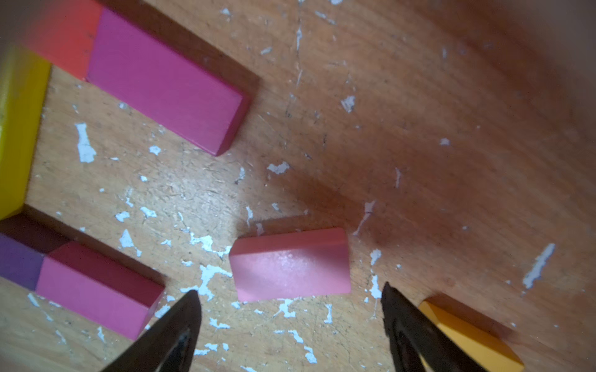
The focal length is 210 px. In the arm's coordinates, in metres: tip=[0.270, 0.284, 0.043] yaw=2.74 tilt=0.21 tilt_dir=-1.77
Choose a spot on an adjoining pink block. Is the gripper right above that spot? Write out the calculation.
Adjoining pink block: at (292, 265)
Spot straight below the gripper: (295, 276)
Gap right in the image ≈ -0.001 m
Gap up in the image ≈ 0.006 m
Image right, in the arm's axes = (cos(yaw), sin(yaw)) = (cos(2.74), sin(2.74)) = (-0.920, 0.391)
Image up, in the arm's axes = (-sin(yaw), cos(yaw)) = (-0.391, -0.920)
Move = gap right × image right + gap up × image up = -0.001 × (-0.920, 0.391) + 0.006 × (-0.391, -0.920) = (-0.001, -0.006) m
New position = tip + move = (0.270, 0.284) + (-0.001, -0.006) = (0.269, 0.278) m
Distance to move = √((-0.001)² + (-0.006)²) = 0.006 m
Lined up (within 0.02 m)? 0.006 < 0.02, so yes
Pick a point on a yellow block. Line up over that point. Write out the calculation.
Yellow block: at (491, 353)
Spot straight below the gripper: (295, 276)
Gap right in the image ≈ 0.113 m
Gap up in the image ≈ -0.046 m
Image right, in the arm's axes = (cos(yaw), sin(yaw)) = (cos(2.74), sin(2.74)) = (-0.920, 0.391)
Image up, in the arm's axes = (-sin(yaw), cos(yaw)) = (-0.391, -0.920)
Move = gap right × image right + gap up × image up = 0.113 × (-0.920, 0.391) + (-0.046) × (-0.391, -0.920) = (-0.086, 0.087) m
New position = tip + move = (0.270, 0.284) + (-0.086, 0.087) = (0.184, 0.371) m
Distance to move = √((-0.086)² + 0.087²) = 0.122 m
Lined up to begin with (within 0.02 m)? 0.122 ≥ 0.02, so no
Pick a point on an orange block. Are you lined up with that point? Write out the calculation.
Orange block: at (60, 35)
Spot straight below the gripper: (295, 276)
Gap right in the image ≈ -0.098 m
Gap up in the image ≈ 0.106 m
Image right, in the arm's axes = (cos(yaw), sin(yaw)) = (cos(2.74), sin(2.74)) = (-0.920, 0.391)
Image up, in the arm's axes = (-sin(yaw), cos(yaw)) = (-0.391, -0.920)
Move = gap right × image right + gap up × image up = -0.098 × (-0.920, 0.391) + 0.106 × (-0.391, -0.920) = (0.049, -0.136) m
New position = tip + move = (0.270, 0.284) + (0.049, -0.136) = (0.319, 0.148) m
Distance to move = √(0.049² + (-0.136)²) = 0.145 m
Lined up (within 0.02 m)? 0.145 ≥ 0.02, so no
